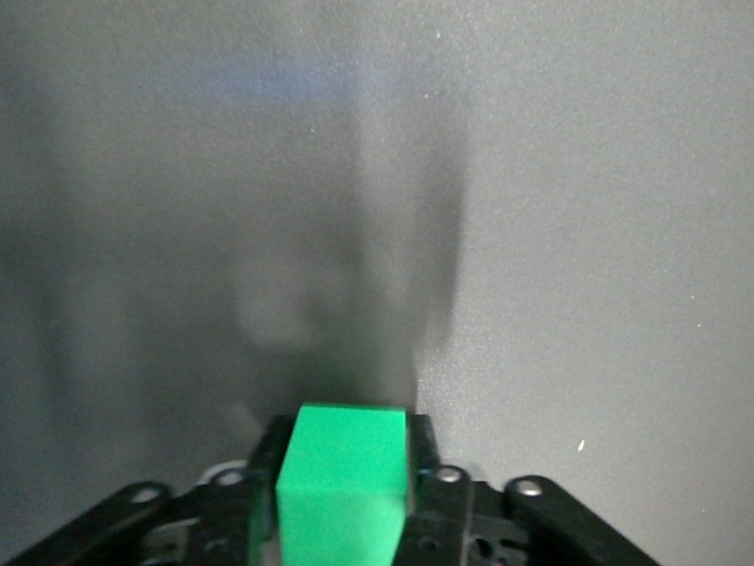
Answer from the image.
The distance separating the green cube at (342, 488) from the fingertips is 1.9 inches.
